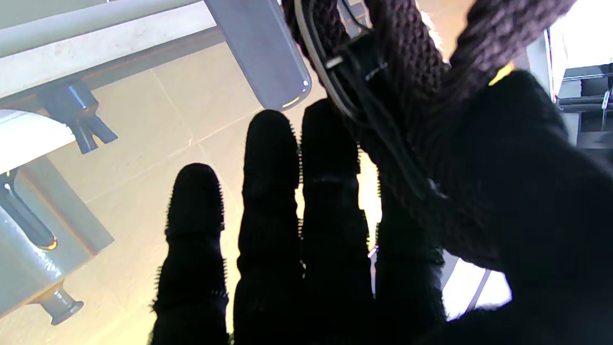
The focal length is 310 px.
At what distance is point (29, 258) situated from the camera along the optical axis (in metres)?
0.240

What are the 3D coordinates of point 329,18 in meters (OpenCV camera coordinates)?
(0.007, -0.044, 0.088)

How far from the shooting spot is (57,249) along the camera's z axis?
0.250 m

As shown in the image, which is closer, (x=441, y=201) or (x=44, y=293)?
(x=441, y=201)

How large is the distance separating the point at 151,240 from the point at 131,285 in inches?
1.64

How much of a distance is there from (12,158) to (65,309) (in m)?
0.124

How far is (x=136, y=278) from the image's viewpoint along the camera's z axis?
0.280 metres

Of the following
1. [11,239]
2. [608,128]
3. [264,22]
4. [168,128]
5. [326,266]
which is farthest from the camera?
[608,128]

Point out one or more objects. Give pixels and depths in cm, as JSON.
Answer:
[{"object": "metal buckle", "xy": [351, 82], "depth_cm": 8.7}]

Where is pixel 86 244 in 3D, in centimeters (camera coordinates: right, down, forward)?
(-18.2, 6.0, 26.1)

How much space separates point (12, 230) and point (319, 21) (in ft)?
0.921

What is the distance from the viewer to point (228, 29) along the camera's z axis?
334 mm

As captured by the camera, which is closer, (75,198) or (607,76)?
(75,198)

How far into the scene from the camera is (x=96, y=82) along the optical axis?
0.877ft

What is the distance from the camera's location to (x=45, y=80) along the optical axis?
24.9 cm

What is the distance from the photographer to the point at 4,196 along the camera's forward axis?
23.3cm

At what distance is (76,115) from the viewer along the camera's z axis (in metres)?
0.259

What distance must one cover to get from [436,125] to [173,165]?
275 millimetres
